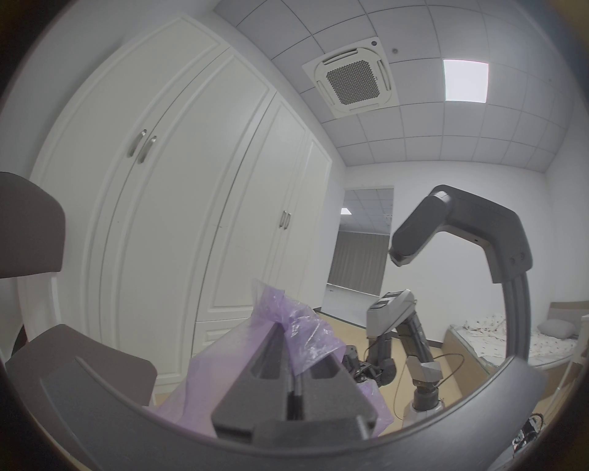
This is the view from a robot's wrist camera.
Q1. From where this photo was taken, how far away is point x=295, y=116?
A1. It's about 94.0 cm away.

Q2. What distance is point x=303, y=238 from the camera at?
A2. Around 115.0 cm.

Q3. How far does point x=163, y=241 lie from the point of view of this shot?
A3. Looks like 48.0 cm.

Q4. Give the depth of point x=264, y=170 relative to the camera.
A4. Its depth is about 81.2 cm.

Q5. Checking: how far is point x=350, y=222 from my camera right now?
A5. I'd estimate 542.4 cm.

